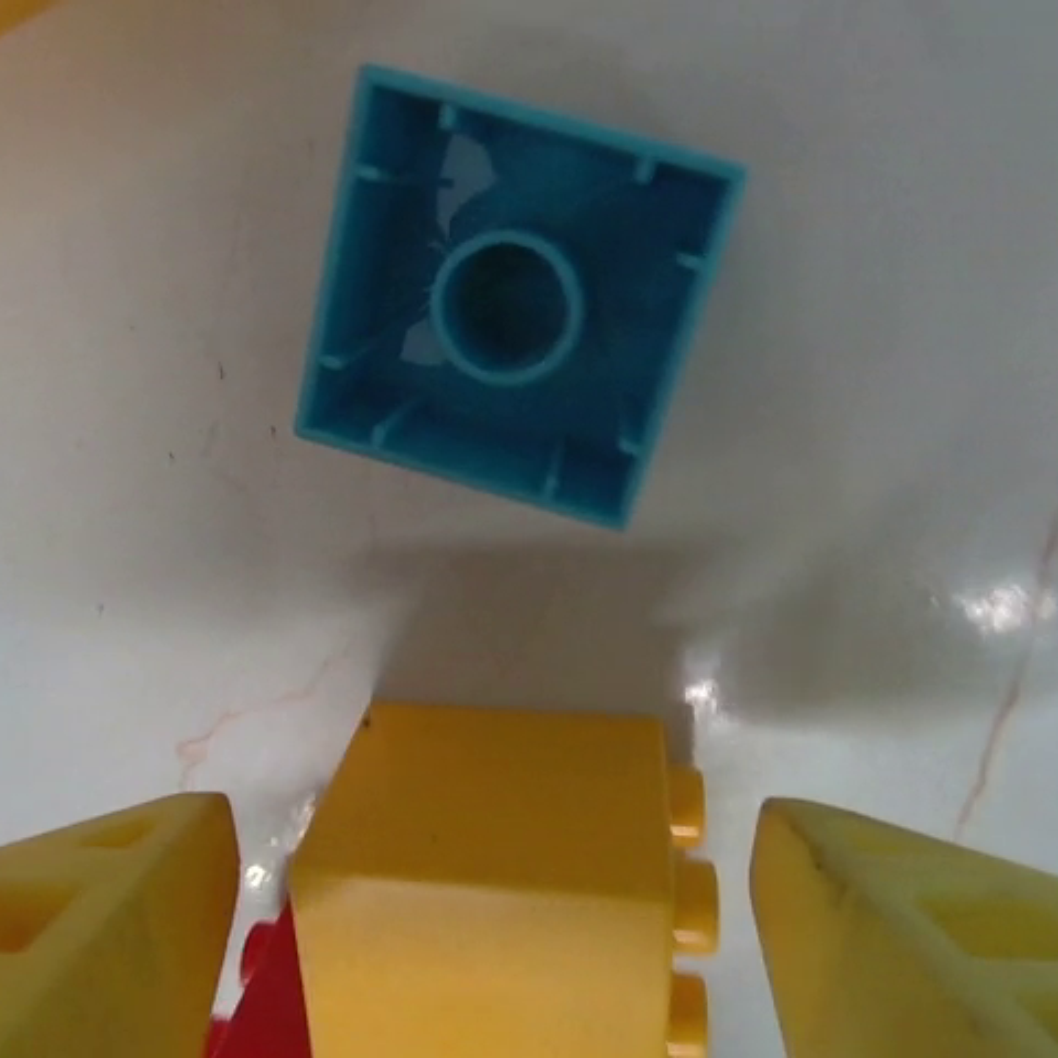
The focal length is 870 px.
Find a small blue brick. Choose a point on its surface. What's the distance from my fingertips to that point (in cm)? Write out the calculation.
Where the fingertips would meet: at (499, 838), depth: about 9.4 cm
Small blue brick: at (538, 309), depth: about 8.6 cm
Forward = object depth - fingertip depth = 8.6 - 9.4 = -0.8 cm
Right of the fingertips: about 0.4 cm
Down from the fingertips: about -5.5 cm
Total distance = sqrt(forward^2 + right^2 + down^2) = sqrt((-0.8)^2 + 0.4^2 + (-5.5)^2) = 5.6 cm
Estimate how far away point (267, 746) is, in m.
0.12
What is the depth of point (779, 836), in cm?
8.8
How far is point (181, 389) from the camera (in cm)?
10.3
